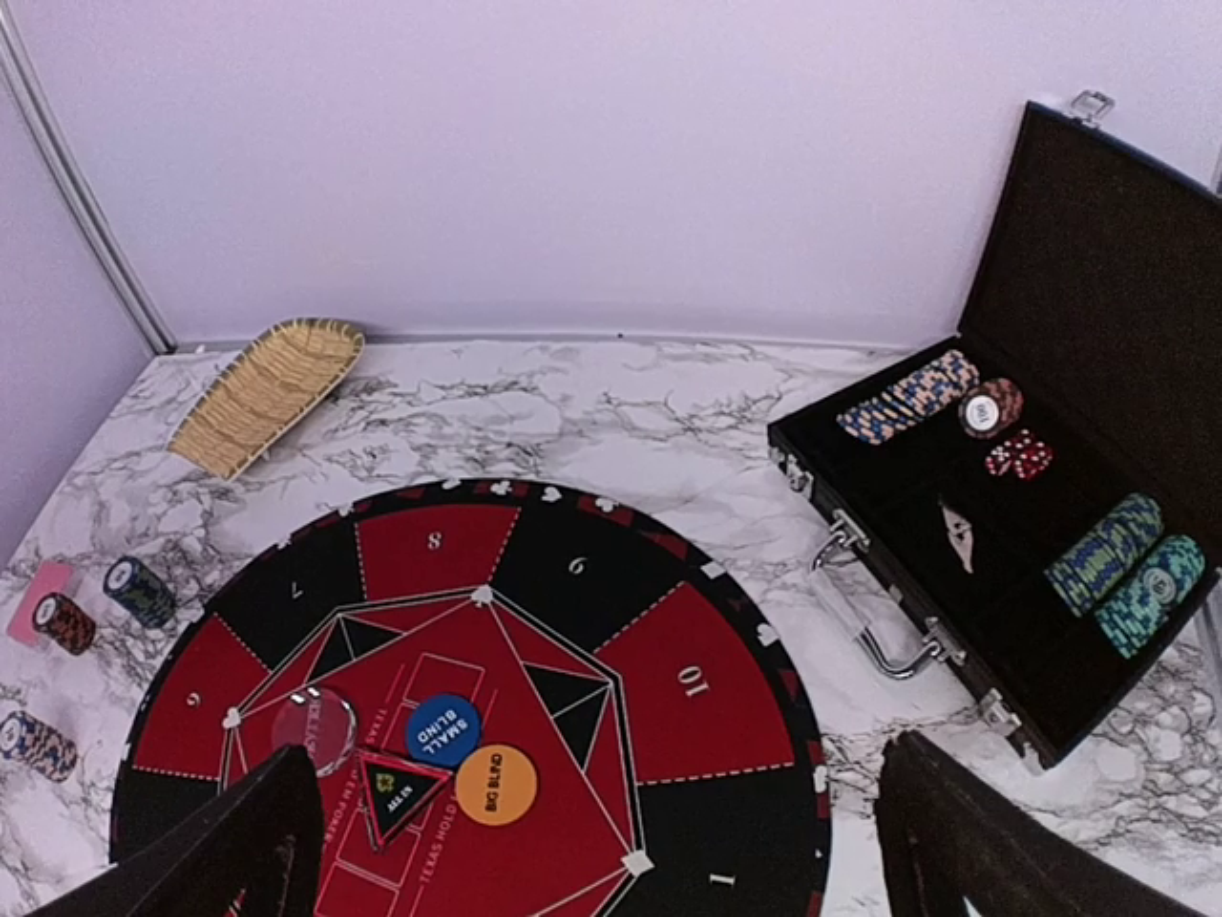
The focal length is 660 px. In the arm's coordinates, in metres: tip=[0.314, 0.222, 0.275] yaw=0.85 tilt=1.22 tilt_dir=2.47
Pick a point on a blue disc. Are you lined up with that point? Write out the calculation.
Blue disc: pixel (443, 726)
Going straight down, the gripper lands at: (674, 907)
Offset right in the image ≈ -0.132 m
Offset up in the image ≈ 0.111 m
Image right, in the arm's axes = (cos(yaw), sin(yaw)) = (cos(0.85), sin(0.85)) = (0.660, 0.751)
Image up, in the arm's axes = (-sin(yaw), cos(yaw)) = (-0.751, 0.660)
Move = offset right × image right + offset up × image up = -0.132 × (0.660, 0.751) + 0.111 × (-0.751, 0.660) = (-0.170, -0.026) m
Goal = tip + move = (0.314, 0.222) + (-0.170, -0.026) = (0.144, 0.196) m
Distance to move = √((-0.170)² + (-0.026)²) = 0.172 m
Lined up (within 0.02 m)? 0.172 ≥ 0.02, so no
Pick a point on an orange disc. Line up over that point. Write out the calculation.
Orange disc: pixel (499, 782)
Going straight down, the gripper lands at: (674, 907)
Offset right in the image ≈ -0.095 m
Offset up in the image ≈ 0.076 m
Image right, in the arm's axes = (cos(yaw), sin(yaw)) = (cos(0.85), sin(0.85)) = (0.660, 0.751)
Image up, in the arm's axes = (-sin(yaw), cos(yaw)) = (-0.751, 0.660)
Move = offset right × image right + offset up × image up = -0.095 × (0.660, 0.751) + 0.076 × (-0.751, 0.660) = (-0.120, -0.021) m
Goal = tip + move = (0.314, 0.222) + (-0.120, -0.021) = (0.194, 0.201) m
Distance to move = √((-0.120)² + (-0.021)²) = 0.122 m
Lined up before moving (within 0.02 m)? 0.122 ≥ 0.02, so no
